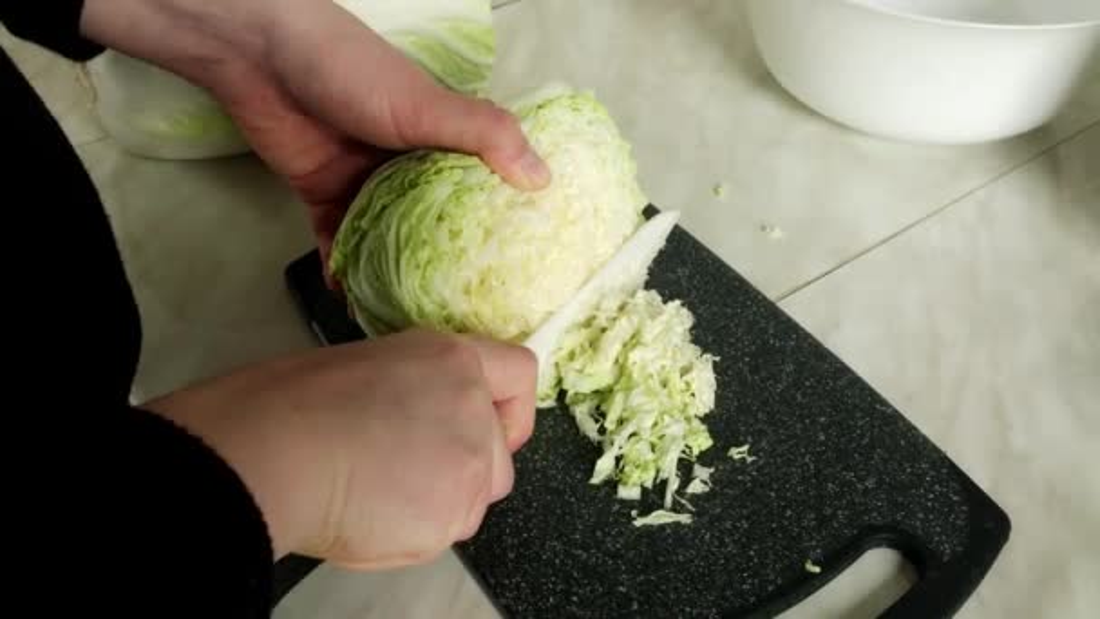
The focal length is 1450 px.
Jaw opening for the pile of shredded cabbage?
0.081m
